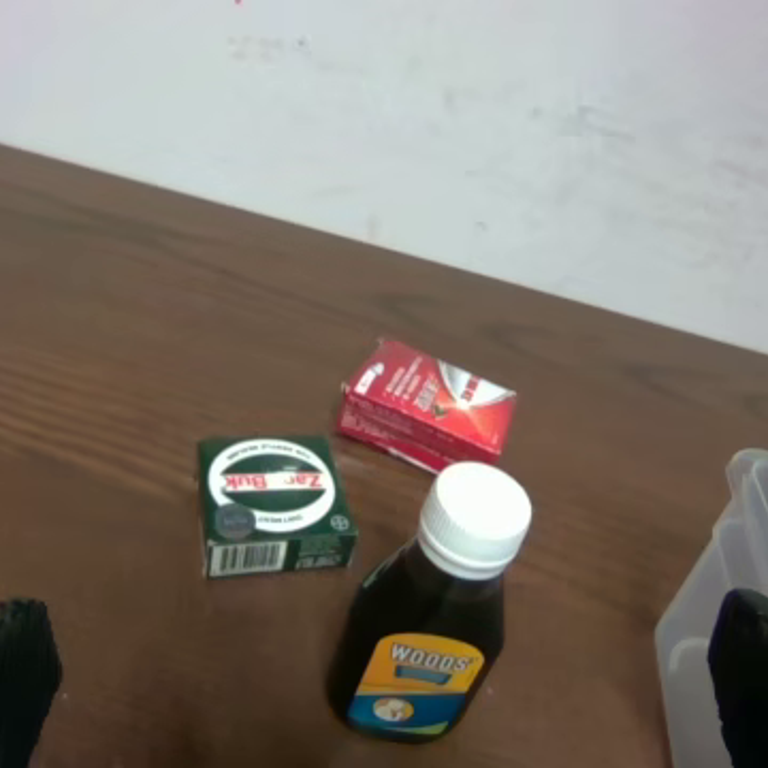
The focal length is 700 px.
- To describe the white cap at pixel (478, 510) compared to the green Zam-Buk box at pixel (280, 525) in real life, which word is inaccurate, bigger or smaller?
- bigger
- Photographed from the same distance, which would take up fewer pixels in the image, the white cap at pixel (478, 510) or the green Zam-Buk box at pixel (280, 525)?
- the white cap
